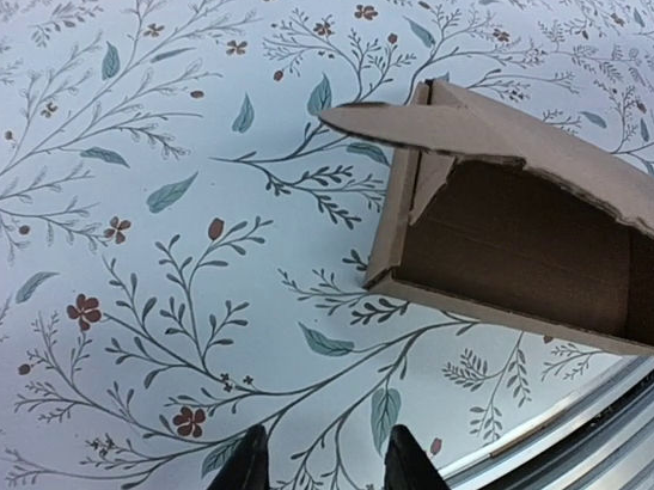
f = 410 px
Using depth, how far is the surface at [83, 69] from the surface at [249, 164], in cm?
About 14cm.

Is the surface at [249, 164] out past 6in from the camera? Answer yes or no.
yes

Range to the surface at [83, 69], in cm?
Around 22cm.

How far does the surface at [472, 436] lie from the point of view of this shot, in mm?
185mm from the camera.

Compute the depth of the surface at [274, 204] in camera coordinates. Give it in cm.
Depth: 21cm.

